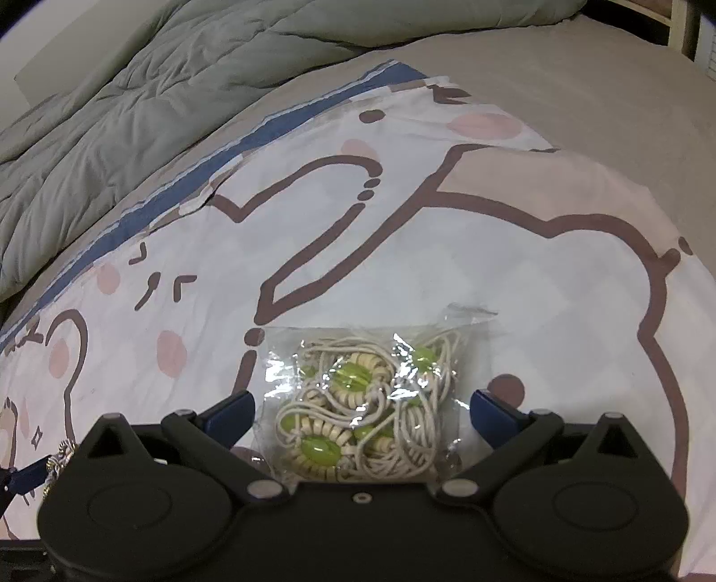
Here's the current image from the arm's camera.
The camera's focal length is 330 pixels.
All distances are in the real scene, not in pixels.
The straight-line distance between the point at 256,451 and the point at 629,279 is 23.4cm.
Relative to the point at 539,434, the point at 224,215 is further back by 18.6cm.
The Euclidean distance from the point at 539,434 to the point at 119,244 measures 40.0cm.
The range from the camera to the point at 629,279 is 15.0cm.
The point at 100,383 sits 20.8cm from the camera.
